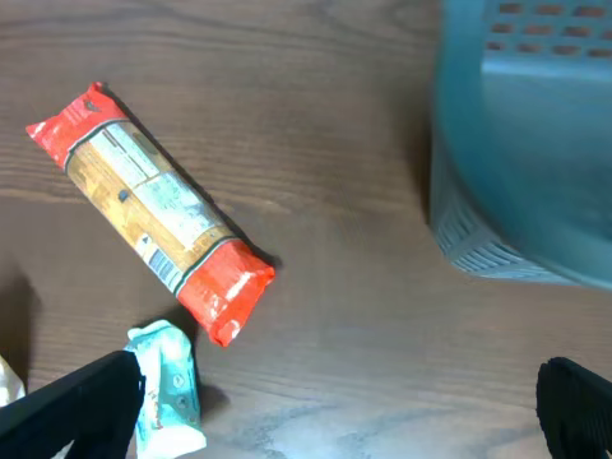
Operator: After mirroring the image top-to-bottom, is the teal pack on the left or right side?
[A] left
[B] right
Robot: A
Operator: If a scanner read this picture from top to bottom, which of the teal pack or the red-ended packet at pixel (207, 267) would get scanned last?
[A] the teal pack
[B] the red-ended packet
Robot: A
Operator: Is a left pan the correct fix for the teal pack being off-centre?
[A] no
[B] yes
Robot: B
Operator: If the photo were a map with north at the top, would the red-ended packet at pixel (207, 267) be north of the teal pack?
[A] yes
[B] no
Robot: A
